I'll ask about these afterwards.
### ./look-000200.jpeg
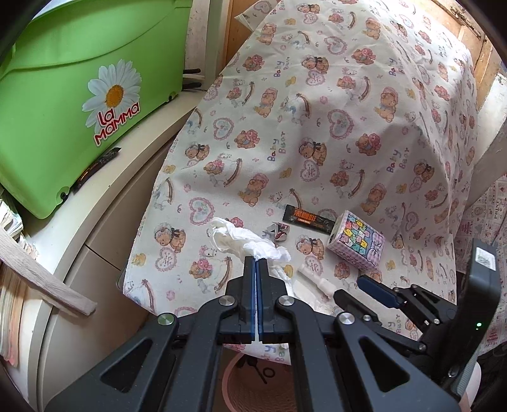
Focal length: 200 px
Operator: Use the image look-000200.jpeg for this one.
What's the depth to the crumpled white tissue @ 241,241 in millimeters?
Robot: 137 millimetres
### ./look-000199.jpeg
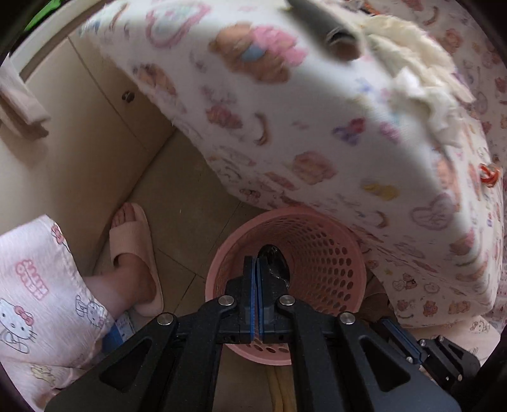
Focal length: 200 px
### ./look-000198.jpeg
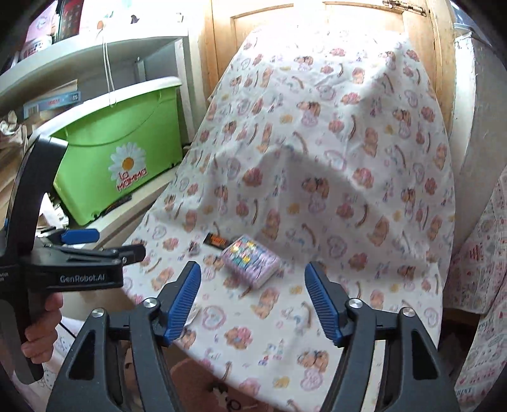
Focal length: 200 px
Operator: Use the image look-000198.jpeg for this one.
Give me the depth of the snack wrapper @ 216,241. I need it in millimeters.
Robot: 330 millimetres
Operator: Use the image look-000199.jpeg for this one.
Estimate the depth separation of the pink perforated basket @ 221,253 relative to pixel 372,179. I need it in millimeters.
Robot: 163 millimetres
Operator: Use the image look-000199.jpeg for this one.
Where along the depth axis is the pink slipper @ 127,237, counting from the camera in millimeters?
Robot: 354 millimetres
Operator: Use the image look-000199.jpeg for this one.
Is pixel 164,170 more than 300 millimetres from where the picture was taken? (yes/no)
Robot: yes
